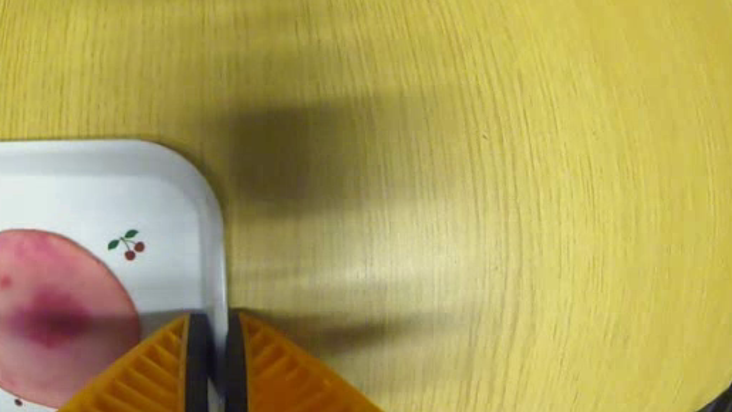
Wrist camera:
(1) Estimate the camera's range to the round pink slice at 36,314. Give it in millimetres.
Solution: About 143 mm.
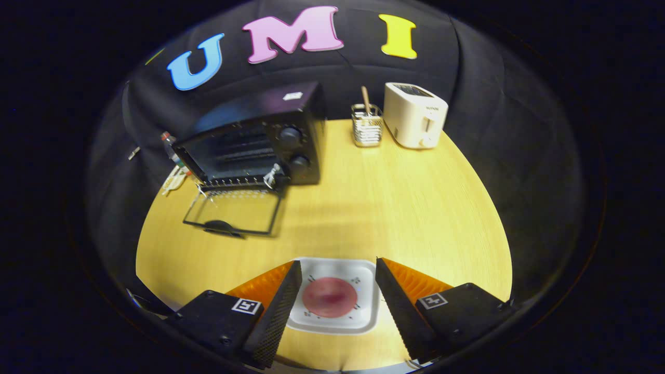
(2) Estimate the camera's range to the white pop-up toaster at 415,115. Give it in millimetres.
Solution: About 347 mm.
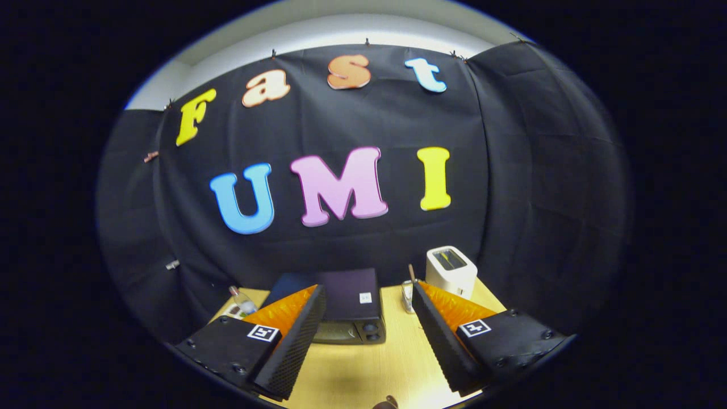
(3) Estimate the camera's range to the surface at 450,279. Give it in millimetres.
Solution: About 469 mm.
